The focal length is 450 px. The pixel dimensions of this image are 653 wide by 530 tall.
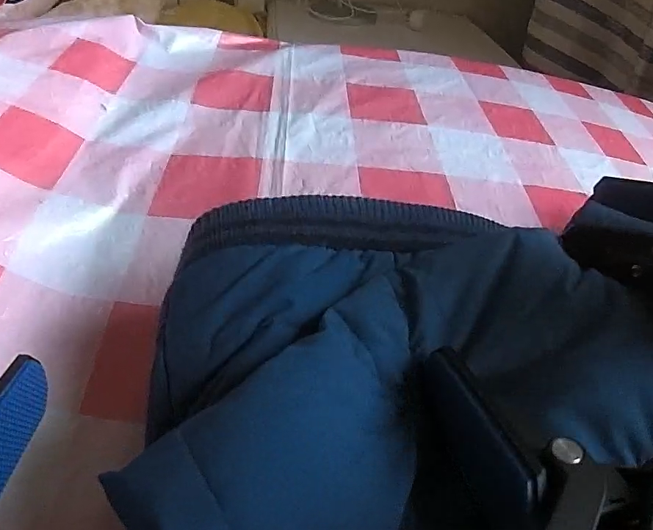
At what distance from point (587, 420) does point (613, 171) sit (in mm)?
282

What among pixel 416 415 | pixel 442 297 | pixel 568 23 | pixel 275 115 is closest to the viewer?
pixel 416 415

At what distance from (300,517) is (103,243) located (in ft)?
0.546

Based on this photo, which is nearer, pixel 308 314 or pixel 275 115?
pixel 308 314

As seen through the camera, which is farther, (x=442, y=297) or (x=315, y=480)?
(x=442, y=297)

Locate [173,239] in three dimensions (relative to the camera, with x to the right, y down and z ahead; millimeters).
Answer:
(-73, -12, 209)

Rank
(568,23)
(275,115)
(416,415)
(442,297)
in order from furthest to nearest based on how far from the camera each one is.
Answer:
1. (568,23)
2. (275,115)
3. (442,297)
4. (416,415)

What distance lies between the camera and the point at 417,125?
0.307 m

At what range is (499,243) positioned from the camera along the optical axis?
155 mm

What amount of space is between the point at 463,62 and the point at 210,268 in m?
0.376

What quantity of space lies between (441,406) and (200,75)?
0.304m

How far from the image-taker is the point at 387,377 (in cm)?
11.7

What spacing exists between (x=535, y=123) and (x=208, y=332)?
33.5 cm

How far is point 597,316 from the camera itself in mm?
140

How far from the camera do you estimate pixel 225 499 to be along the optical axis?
0.087 meters

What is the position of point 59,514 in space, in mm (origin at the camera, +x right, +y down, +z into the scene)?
(-87, 90, 120)

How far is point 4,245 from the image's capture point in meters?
0.173

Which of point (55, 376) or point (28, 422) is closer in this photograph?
point (28, 422)

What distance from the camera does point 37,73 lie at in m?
0.246

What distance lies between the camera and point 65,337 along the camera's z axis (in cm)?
16.6

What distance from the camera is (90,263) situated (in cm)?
19.2

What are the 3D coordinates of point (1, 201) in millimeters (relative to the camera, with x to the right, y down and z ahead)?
(-162, -31, 184)
